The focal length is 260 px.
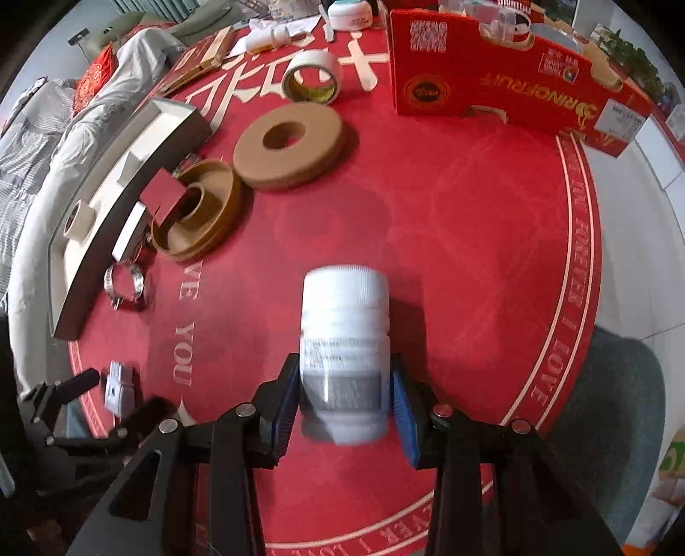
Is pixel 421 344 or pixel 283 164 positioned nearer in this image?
pixel 421 344

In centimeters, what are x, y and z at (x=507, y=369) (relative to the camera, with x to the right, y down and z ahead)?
(8.5, 4.0, 11.6)

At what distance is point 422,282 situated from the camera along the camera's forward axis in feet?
0.442

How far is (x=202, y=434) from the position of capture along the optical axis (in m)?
0.065

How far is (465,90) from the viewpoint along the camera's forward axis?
13.2 centimetres

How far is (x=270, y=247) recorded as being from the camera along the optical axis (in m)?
0.155

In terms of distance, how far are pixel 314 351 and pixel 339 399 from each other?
0.067 ft

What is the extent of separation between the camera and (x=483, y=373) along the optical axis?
118 mm

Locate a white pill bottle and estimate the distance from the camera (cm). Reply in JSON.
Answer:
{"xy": [344, 324], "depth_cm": 9.8}

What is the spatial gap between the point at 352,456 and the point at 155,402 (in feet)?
0.433

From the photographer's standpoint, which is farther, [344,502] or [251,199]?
[251,199]

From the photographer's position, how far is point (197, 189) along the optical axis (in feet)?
0.513

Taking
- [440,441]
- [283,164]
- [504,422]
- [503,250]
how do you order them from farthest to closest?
[283,164] → [503,250] → [504,422] → [440,441]

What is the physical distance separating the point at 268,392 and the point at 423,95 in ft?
0.671

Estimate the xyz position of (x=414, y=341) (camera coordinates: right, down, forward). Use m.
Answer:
(0.035, 0.025, 0.128)

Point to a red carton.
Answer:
(513,86)

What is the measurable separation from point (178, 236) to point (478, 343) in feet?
0.689

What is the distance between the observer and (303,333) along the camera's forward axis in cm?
10.5

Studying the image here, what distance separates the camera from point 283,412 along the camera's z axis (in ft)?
0.256
